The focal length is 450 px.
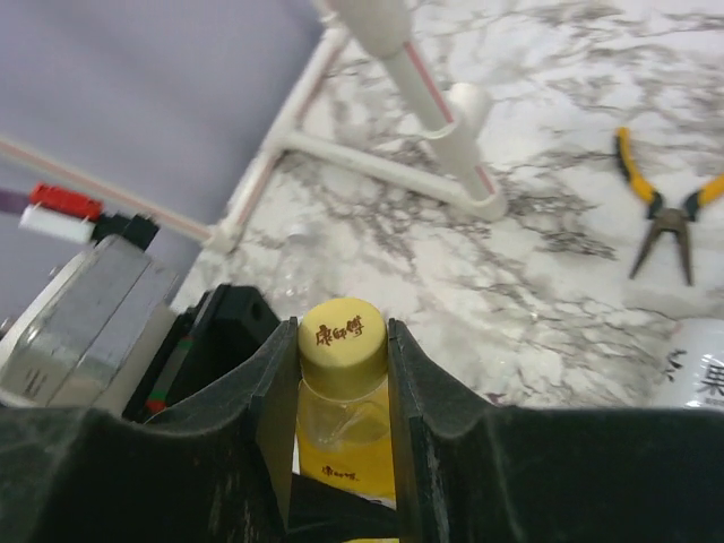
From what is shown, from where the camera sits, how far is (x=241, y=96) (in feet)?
2.34

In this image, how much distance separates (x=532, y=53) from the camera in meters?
0.51

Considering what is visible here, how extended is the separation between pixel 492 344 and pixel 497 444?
0.42 metres

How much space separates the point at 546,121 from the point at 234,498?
504mm

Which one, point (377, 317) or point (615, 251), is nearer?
point (377, 317)

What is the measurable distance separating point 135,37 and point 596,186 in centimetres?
58.9

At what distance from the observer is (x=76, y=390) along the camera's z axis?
0.11m

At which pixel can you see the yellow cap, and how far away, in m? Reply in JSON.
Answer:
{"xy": [339, 336], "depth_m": 0.136}

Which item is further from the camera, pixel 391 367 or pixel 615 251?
pixel 615 251

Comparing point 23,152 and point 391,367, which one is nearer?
point 391,367

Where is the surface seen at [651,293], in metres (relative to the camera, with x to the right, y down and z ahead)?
(0.248, 0.016, 0.381)

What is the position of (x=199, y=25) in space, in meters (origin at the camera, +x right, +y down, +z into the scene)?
(-0.236, -0.355, 0.625)

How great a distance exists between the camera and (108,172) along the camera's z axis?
0.61 metres

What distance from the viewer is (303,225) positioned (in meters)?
0.60

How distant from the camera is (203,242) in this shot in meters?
0.65

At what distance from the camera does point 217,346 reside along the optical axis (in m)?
0.18

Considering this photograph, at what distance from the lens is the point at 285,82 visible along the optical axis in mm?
764

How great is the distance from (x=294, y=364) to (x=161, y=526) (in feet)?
0.25
